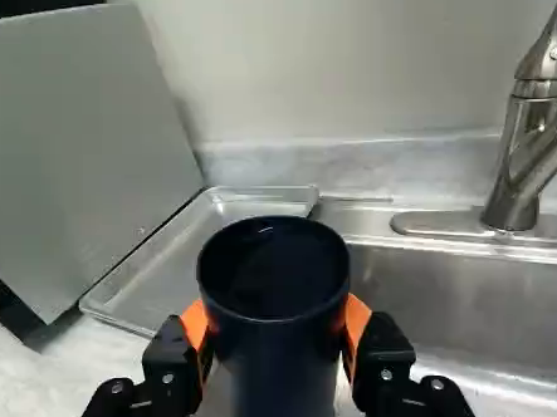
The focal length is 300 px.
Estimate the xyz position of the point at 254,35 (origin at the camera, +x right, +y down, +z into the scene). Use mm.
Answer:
(-37, -255, 483)

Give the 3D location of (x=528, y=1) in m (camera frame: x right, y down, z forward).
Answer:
(0.272, -0.224, 0.352)

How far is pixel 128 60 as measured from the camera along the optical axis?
1.442ft

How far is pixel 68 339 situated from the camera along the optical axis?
1.158 ft

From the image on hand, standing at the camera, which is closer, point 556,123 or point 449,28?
point 556,123

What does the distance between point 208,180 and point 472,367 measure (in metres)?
0.554

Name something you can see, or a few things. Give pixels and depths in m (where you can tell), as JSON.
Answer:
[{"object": "shallow metal tray", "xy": [151, 263], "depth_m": 0.462}, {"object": "dark blue cup", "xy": [283, 403]}]

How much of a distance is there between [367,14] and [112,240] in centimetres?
45.3

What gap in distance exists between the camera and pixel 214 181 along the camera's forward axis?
0.623 metres

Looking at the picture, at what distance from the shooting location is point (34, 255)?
0.329m

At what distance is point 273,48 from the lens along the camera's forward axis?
18.96 inches

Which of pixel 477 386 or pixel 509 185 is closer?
pixel 509 185

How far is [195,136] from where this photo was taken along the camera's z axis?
0.623 m

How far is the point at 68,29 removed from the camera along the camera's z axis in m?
0.367

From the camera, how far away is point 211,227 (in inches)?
21.18

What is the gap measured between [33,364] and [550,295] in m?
0.611

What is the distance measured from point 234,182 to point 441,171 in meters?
0.360

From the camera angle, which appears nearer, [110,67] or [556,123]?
[556,123]
